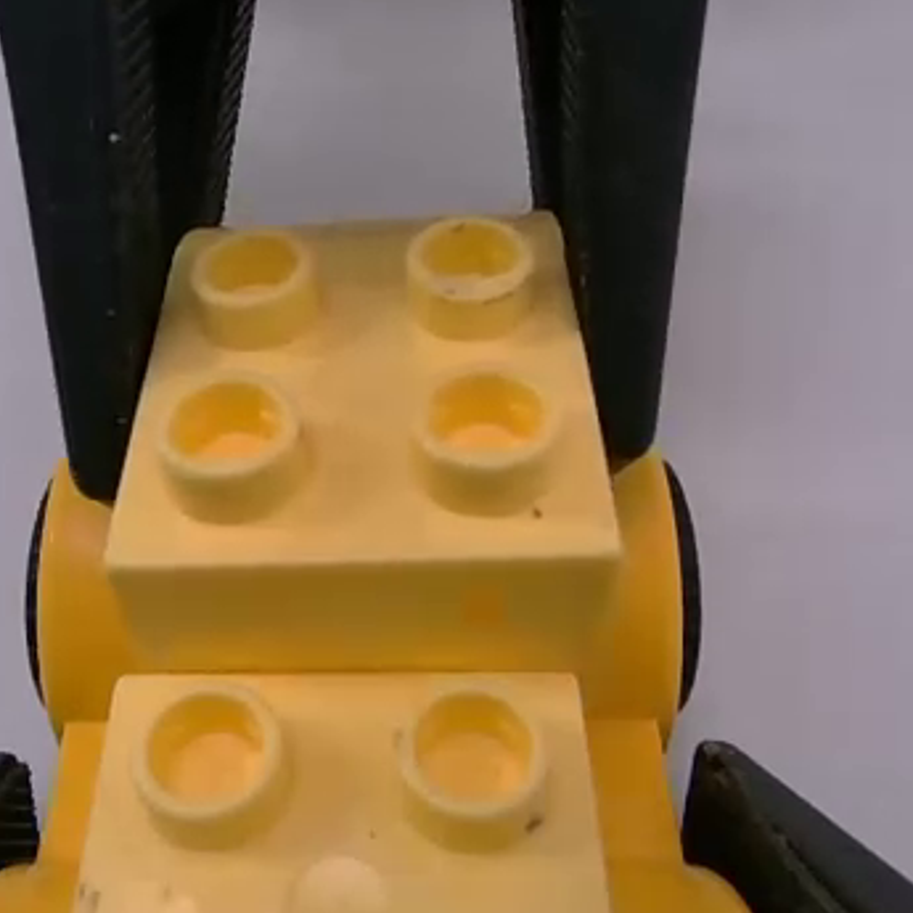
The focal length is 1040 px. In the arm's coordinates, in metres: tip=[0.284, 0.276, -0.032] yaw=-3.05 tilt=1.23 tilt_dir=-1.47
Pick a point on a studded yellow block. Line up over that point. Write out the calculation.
Studded yellow block: at (334, 864)
Going straight down, the gripper lands at: (354, 808)
Gap right in the image ~ -0.001 m
Gap up in the image ~ -0.017 m
Image right, in the arm's axes = (cos(yaw), sin(yaw)) = (cos(-3.05), sin(-3.05)) = (-0.996, -0.091)
Image up, in the arm's axes = (-sin(yaw), cos(yaw)) = (0.091, -0.996)
Move = gap right * image right + gap up * image up = -0.001 * (-0.996, -0.091) + (-0.017) * (0.091, -0.996) = (-0.001, 0.017) m
New position = tip + move = (0.284, 0.276) + (-0.001, 0.017) = (0.283, 0.293) m
Length of the move = sqrt((-0.001)**2 + 0.017**2) = 0.017 m
Lined up before the move (within 0.02 m)? 0.017 < 0.02, so yes
